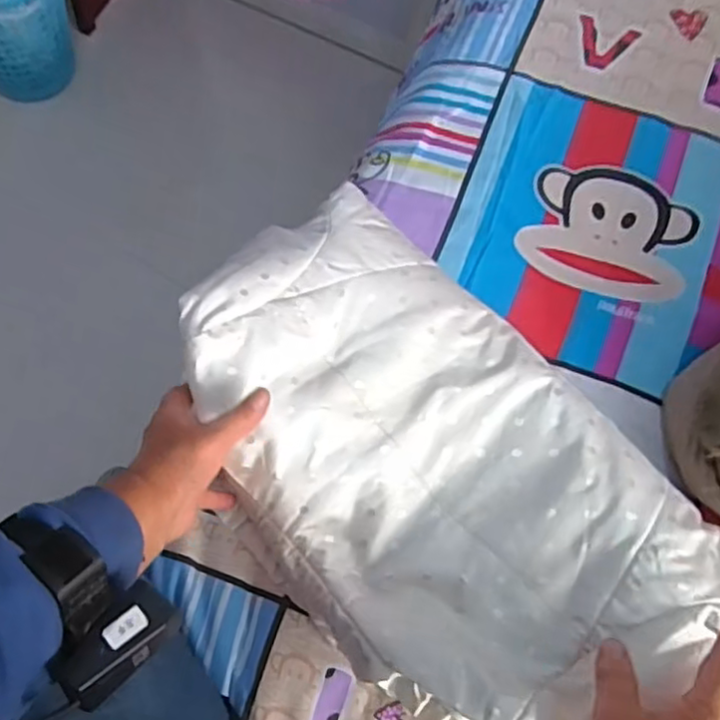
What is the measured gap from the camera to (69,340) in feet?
6.159

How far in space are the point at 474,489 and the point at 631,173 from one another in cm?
39.8

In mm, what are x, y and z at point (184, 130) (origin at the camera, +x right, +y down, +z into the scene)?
(-479, -606, 1829)

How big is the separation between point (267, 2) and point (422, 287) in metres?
1.263

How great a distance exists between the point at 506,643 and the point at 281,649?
0.573ft

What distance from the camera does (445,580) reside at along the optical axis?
1.581 feet

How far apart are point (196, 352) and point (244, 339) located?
0.038 meters

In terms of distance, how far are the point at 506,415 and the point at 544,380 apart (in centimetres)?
4.2

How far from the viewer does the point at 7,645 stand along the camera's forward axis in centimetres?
28.0

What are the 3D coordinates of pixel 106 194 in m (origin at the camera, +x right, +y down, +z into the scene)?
(-0.721, -0.460, 1.859)

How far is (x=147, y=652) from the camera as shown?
0.325m

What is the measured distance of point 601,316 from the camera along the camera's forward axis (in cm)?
67.3

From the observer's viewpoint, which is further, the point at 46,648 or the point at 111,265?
the point at 111,265

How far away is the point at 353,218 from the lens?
59.0 centimetres

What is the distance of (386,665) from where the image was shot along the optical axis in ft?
1.488

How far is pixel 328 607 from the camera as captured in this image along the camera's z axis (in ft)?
1.568

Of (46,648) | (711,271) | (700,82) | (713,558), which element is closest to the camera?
(46,648)

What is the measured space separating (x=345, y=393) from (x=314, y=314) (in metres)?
0.068

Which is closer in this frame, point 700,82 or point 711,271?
point 711,271

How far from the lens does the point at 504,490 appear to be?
0.514m

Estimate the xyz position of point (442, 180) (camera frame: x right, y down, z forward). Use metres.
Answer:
(0.076, -0.174, 0.720)

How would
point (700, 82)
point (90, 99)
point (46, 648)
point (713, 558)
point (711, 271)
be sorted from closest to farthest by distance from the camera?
point (46, 648)
point (713, 558)
point (711, 271)
point (700, 82)
point (90, 99)

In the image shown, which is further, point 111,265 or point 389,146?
point 111,265
